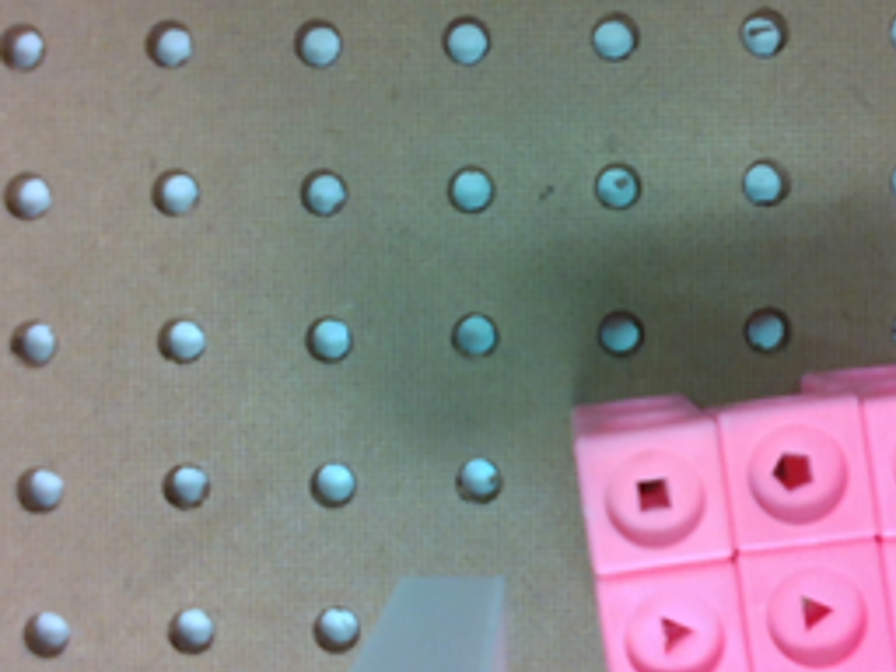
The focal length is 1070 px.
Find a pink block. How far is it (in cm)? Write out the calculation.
Pixel: (813, 600)
Opposite edges: (746, 627), (888, 607)
Size in pixels = √((888 - 746)² + (627 - 607)²) = 143 px
True size ≈ 1.9 cm
Distance from the camera = focal length × true size / size in pixels = 1070 × 1.9 / 143 = 14.2 cm
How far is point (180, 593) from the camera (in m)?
0.187
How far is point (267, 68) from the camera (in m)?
0.184
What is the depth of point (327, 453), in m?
0.186
